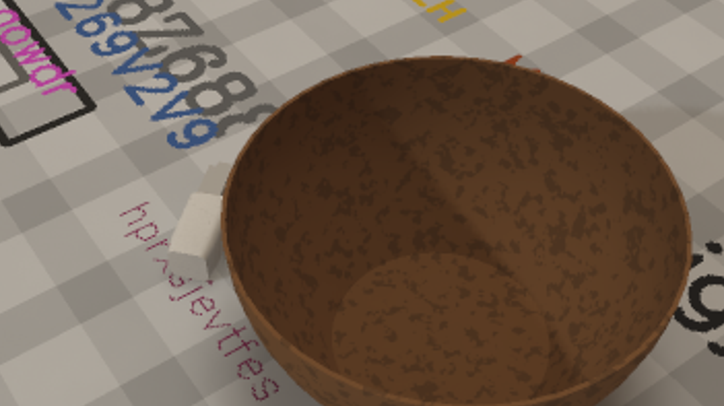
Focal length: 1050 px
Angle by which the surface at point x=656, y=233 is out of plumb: 14 deg
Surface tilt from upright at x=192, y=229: 88 deg
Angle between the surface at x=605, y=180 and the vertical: 18 deg
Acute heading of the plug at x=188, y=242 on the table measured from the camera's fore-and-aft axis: 12 deg
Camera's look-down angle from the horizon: 48 deg
